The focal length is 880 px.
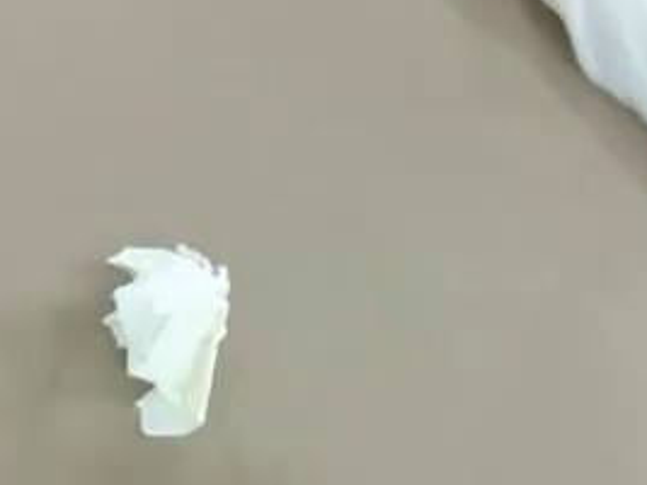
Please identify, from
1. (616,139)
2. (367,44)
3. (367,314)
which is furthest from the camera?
(616,139)

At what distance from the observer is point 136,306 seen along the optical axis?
32.5cm

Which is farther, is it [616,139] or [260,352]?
[616,139]

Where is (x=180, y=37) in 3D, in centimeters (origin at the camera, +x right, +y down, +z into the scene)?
(-6.3, -9.4, 38.8)

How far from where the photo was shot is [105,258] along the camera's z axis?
1.172ft

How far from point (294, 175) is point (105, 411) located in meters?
0.13

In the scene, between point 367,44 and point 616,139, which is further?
point 616,139

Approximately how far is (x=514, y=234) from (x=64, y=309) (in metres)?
0.21

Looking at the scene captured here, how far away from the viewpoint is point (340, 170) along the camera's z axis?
39.6cm

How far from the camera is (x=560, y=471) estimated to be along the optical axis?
39.9 cm

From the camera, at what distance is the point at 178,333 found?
12.55 inches

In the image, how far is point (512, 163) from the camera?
0.42 meters

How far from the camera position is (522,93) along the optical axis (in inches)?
17.15

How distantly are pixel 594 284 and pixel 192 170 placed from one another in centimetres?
20.3

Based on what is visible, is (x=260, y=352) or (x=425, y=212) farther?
(x=425, y=212)

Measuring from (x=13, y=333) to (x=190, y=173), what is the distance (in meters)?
0.10

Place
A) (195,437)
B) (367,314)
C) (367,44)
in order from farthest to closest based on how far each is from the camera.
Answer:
1. (367,44)
2. (367,314)
3. (195,437)

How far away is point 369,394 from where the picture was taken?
37.8cm

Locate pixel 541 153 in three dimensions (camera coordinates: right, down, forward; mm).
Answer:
(109, -46, 431)

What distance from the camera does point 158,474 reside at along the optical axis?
34.4 centimetres

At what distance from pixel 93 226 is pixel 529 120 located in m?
0.22

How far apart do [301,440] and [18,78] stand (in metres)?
0.20

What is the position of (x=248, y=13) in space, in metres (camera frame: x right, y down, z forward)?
(-0.033, -0.107, 0.401)
